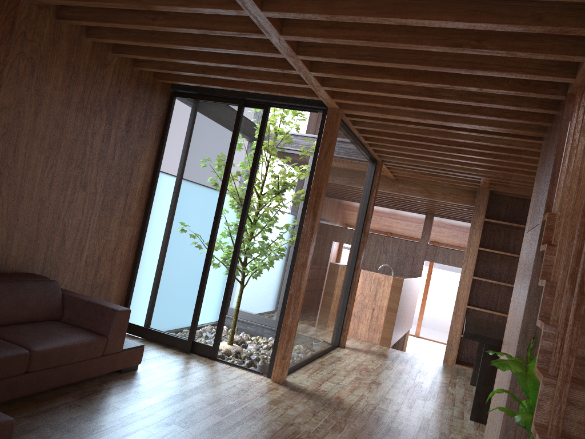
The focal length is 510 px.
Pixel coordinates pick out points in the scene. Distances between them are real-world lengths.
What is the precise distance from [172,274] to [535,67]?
130 inches

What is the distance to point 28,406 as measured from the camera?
2.73 m

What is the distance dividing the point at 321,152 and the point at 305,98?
0.46 meters

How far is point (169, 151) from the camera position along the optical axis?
185 inches

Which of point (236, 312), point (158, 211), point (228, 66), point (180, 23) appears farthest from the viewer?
point (236, 312)

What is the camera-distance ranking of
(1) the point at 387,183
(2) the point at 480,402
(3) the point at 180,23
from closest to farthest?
(3) the point at 180,23 < (2) the point at 480,402 < (1) the point at 387,183

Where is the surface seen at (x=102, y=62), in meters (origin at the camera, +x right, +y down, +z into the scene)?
(-1.52, -1.23, 3.87)

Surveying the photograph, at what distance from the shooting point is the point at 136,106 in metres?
4.33

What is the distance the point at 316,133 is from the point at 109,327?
12.8 feet

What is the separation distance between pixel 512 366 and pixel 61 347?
2.43 meters

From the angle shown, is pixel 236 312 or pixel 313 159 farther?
pixel 236 312

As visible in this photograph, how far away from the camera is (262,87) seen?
413cm

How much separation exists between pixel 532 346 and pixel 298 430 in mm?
1494

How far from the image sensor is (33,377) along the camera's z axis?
9.12 ft

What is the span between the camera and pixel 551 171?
284cm

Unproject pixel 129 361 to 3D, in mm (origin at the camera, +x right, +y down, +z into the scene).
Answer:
(-1210, 982, 3577)

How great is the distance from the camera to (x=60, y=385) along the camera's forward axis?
2993 mm

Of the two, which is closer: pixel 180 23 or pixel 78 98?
pixel 180 23

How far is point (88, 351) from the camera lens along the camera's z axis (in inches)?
124

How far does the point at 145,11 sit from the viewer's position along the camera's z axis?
10.5ft

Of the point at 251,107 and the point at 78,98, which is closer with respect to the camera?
the point at 78,98

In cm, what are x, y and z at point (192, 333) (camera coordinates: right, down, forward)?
(-95, 97, 442)

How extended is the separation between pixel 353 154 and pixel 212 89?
155 centimetres
